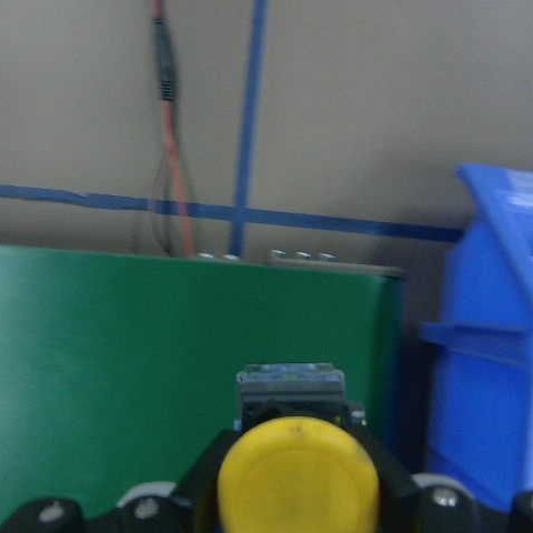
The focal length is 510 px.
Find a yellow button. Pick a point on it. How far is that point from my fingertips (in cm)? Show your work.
Where the fingertips would meet: at (291, 456), depth ≈ 16.0 cm
Yellow button: at (298, 474), depth ≈ 11.8 cm
Forward = object depth - fingertip depth = 11.8 - 16.0 = -4.2 cm
Right of the fingertips ≈ -0.1 cm
Down from the fingertips ≈ -1.2 cm
Straight-line distance = √(forward² + right² + down²) = √((-4.2)² + (-0.1)² + (-1.2)²) = 4.4 cm
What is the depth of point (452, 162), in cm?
36.4
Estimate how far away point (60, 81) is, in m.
0.350
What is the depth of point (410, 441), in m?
0.350
